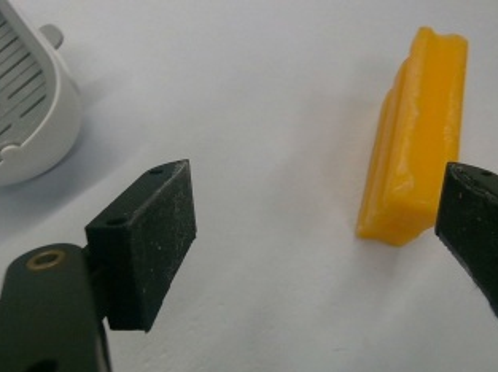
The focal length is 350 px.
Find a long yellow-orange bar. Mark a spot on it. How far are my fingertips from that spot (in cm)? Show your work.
Where the fingertips would meet: at (325, 197), depth ~ 11.2 cm
Long yellow-orange bar: at (422, 110), depth ~ 16.6 cm
Ahead = object depth - fingertip depth = 16.6 - 11.2 = 5.4 cm
Right of the fingertips ~ 5.2 cm
Down from the fingertips ~ -4.1 cm
Straight-line distance = sqrt(ahead**2 + right**2 + down**2) = sqrt(5.4**2 + 5.2**2 + (-4.1)**2) = 8.5 cm
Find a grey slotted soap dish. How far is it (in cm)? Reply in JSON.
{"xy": [19, 107], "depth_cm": 19.3}
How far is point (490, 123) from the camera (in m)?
0.25
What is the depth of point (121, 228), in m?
0.07
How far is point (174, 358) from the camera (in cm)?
18.0
